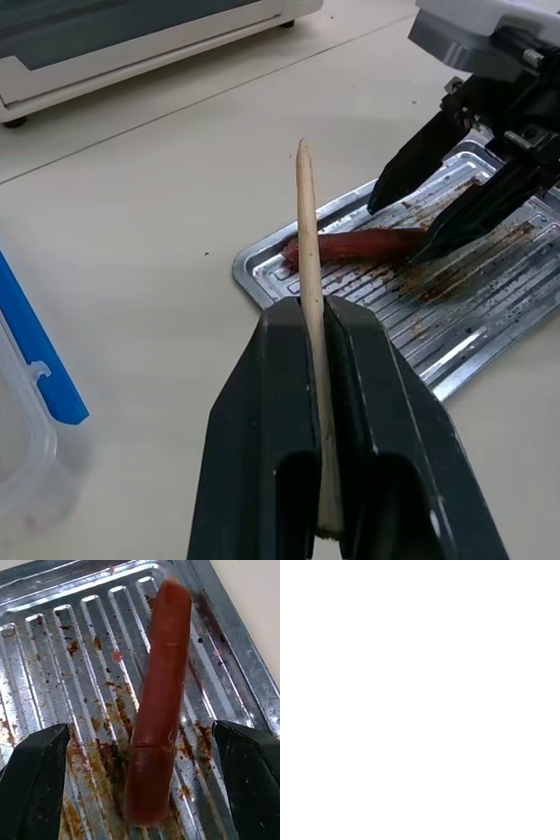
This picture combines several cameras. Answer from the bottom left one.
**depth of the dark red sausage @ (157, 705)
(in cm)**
approx. 11.5 cm

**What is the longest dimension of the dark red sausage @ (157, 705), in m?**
approx. 0.096 m

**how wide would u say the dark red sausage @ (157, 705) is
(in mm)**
approx. 14 mm

